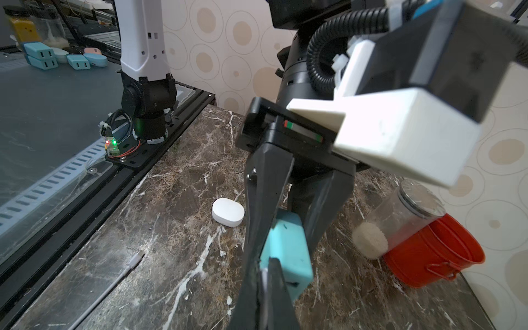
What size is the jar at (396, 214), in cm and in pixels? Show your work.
Physical size ≈ 16.0 cm
Edges: (354, 243), (431, 192)
Apparent size = √((431 − 354)² + (243 − 192)²) = 92 px
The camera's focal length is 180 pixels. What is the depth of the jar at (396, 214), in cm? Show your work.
Distance from the camera = focal length × physical size ÷ apparent size = 180 × 16.0 ÷ 92 = 31.3 cm
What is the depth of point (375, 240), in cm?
34.7
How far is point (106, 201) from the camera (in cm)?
31.2
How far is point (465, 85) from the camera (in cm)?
5.4
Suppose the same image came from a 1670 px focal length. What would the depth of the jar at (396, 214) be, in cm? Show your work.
Distance from the camera = focal length × physical size ÷ apparent size = 1670 × 16.0 ÷ 92 = 290.4 cm
